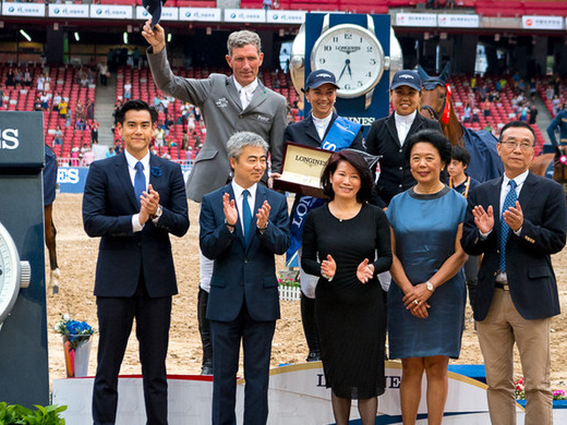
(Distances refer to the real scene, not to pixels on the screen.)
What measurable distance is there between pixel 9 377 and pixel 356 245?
1.73 m

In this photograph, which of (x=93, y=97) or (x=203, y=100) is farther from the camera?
(x=93, y=97)

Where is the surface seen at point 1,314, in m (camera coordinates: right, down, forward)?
(-0.98, 0.35, 2.98)

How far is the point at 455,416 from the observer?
445 centimetres

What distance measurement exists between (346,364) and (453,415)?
2.32ft

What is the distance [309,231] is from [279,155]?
952 mm

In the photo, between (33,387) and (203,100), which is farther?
(203,100)

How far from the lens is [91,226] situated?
160 inches

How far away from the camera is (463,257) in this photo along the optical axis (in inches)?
168

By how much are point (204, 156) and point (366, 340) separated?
150cm

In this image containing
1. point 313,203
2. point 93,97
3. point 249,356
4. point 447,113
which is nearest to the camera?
point 249,356

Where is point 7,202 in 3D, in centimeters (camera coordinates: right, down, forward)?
(-104, -4, 322)

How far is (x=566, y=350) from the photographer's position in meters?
7.51

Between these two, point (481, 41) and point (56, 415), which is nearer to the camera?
point (56, 415)

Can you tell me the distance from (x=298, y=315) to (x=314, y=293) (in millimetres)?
3976

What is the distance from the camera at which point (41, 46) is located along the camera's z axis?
37.1 metres

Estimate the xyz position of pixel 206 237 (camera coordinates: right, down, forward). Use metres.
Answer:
(-0.37, 0.12, 4.16)

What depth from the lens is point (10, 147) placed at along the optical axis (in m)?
3.21

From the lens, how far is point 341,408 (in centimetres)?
419

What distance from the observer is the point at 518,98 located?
36.1 m

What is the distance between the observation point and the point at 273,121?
198 inches

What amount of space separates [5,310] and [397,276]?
2007 mm

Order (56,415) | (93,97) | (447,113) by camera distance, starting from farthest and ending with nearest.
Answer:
(93,97), (447,113), (56,415)
